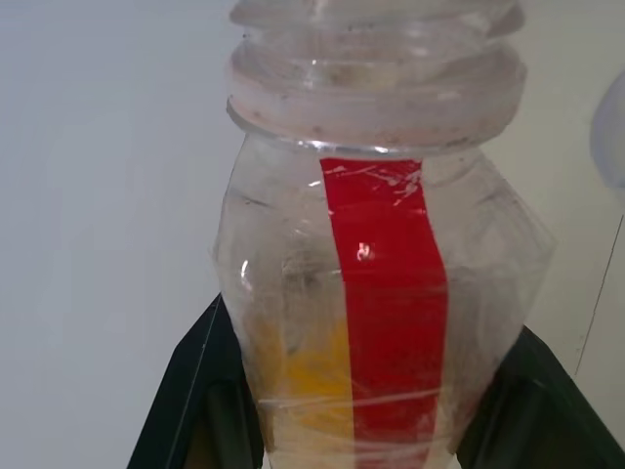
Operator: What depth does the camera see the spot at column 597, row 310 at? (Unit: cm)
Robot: 21.6 cm
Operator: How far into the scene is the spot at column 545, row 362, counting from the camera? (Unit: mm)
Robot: 68 mm
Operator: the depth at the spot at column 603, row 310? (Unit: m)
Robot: 0.214 m
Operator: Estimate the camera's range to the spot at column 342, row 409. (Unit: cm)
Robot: 6.2 cm
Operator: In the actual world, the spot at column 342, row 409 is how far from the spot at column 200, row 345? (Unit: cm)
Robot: 2.7 cm
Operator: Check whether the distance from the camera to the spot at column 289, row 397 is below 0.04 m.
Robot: nope
